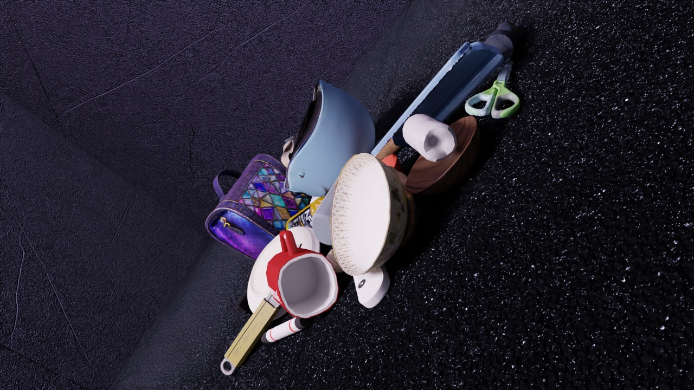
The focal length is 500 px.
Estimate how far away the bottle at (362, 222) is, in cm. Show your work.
Opposite edges: (368, 153), (356, 276)
Actual span ~ 16.9 cm
Apparent span = sqrt((368 - 356)**2 + (276 - 153)**2) = 124 px
Depth = focal length * actual span / apparent span = 500 * 16.9 / 124 = 68.1 cm
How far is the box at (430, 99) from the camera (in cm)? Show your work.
Opposite edges: (374, 155), (487, 44)
Actual span ~ 22.4 cm
Apparent span = sqrt((487 - 374)**2 + (155 - 44)**2) = 158 px
Depth = focal length * actual span / apparent span = 500 * 22.4 / 158 = 70.9 cm
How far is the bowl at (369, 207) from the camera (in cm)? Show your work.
Opposite edges: (362, 153), (362, 274)
Actual span ~ 14.4 cm
Apparent span = 274 - 153 = 121 px
Depth = focal length * actual span / apparent span = 500 * 14.4 / 121 = 59.5 cm
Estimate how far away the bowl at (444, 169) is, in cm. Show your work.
Opposite edges: (477, 121), (407, 191)
Actual span ~ 11.9 cm
Apparent span = sqrt((477 - 407)**2 + (191 - 121)**2) = 99 px
Depth = focal length * actual span / apparent span = 500 * 11.9 / 99 = 60.1 cm
